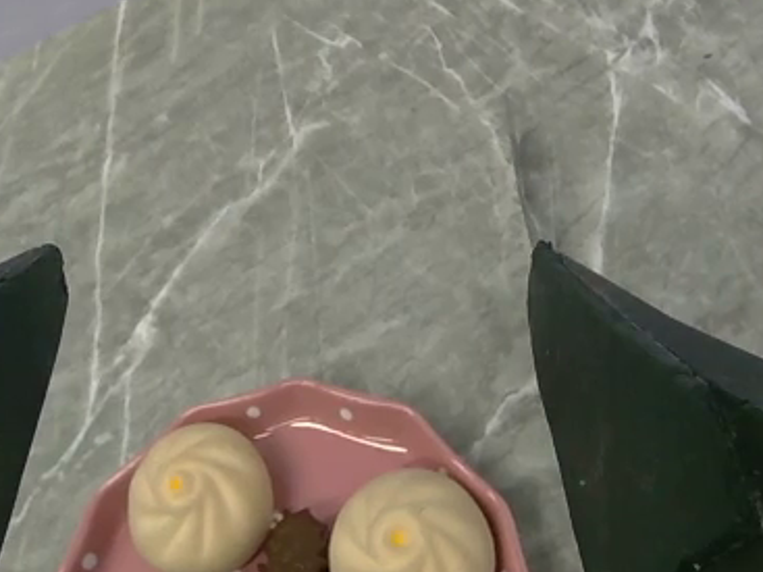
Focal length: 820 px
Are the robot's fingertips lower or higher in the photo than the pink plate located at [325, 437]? In the photo, the robot's fingertips appear higher than the pink plate located at [325, 437].
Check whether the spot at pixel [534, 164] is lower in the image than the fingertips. No.
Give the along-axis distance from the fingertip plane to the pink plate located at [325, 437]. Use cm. That'd be 5cm.
